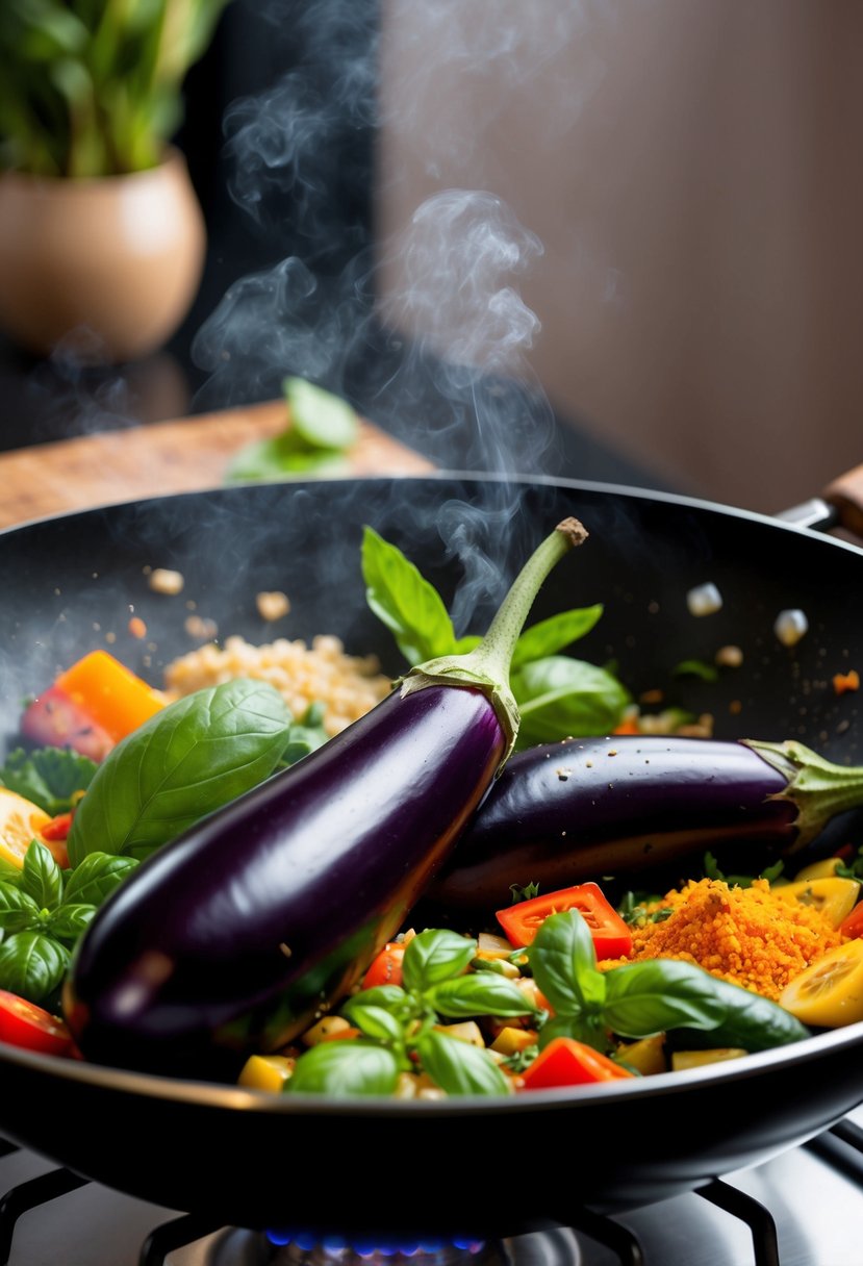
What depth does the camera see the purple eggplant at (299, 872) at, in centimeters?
54.7 cm
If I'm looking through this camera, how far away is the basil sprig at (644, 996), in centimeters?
53.1 cm
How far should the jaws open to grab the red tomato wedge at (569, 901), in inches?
0.9 in
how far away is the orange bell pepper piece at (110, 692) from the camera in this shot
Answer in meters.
0.726 m
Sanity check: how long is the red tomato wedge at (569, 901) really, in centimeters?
3.8 cm
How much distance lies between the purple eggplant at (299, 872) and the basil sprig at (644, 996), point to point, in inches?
3.6 in
